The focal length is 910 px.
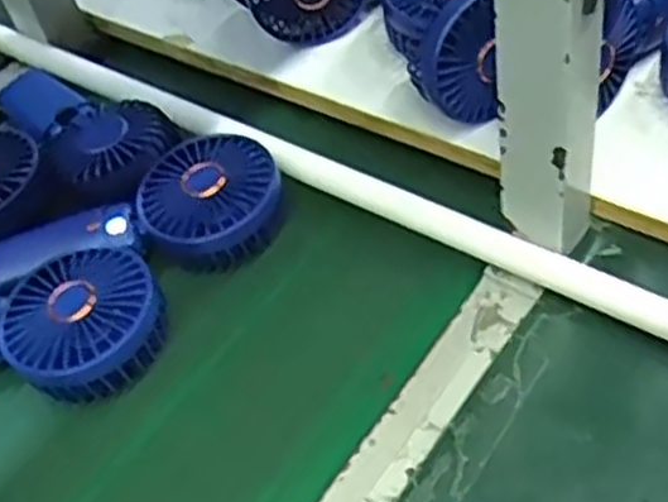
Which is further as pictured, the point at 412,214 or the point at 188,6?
the point at 188,6

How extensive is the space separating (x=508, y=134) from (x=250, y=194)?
17.4 cm

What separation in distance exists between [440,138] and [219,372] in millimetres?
200

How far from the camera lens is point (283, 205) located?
1.894 ft

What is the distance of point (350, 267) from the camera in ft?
1.772

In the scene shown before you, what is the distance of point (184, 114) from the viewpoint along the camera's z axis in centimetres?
62.5

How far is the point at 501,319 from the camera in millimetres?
512

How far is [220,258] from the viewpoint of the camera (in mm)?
559

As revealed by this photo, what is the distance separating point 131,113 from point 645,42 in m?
0.342

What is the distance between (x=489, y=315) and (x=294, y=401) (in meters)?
0.119

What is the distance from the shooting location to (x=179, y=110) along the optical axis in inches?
24.61

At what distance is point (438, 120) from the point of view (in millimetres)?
575

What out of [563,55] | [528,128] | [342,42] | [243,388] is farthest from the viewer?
[342,42]

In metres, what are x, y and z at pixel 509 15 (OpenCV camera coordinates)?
(0.079, -0.106, 0.402)

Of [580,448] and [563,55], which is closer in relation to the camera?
[563,55]

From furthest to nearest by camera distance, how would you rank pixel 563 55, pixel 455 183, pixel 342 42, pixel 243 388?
1. pixel 342 42
2. pixel 455 183
3. pixel 243 388
4. pixel 563 55

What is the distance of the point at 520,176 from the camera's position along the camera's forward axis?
0.478 metres

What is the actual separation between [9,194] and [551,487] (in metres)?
0.372

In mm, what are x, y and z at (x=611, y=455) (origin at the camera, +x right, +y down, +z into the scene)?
(137, 101, 444)

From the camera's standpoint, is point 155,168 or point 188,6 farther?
point 188,6

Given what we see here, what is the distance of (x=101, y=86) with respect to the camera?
0.671 m

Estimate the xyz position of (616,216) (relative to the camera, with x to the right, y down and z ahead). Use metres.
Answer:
(0.166, -0.020, 0.526)

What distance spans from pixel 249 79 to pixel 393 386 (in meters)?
0.268
